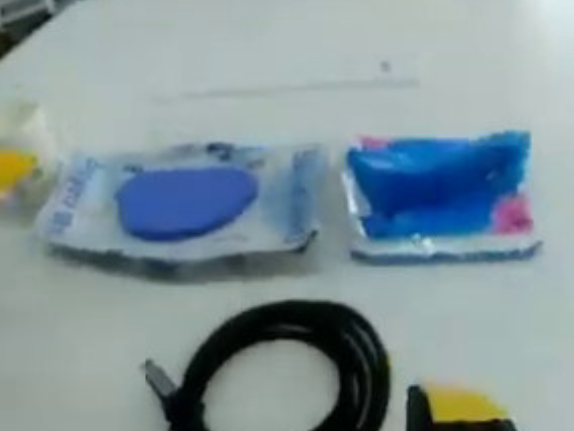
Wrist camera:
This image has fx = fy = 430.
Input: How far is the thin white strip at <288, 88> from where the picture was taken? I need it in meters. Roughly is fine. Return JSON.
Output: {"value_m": 0.41}
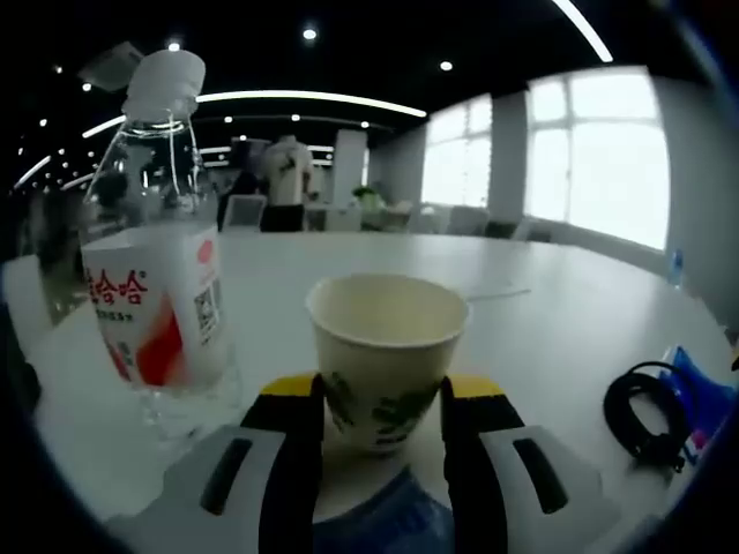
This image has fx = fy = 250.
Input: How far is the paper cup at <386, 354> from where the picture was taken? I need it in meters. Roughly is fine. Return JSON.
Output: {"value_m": 0.07}
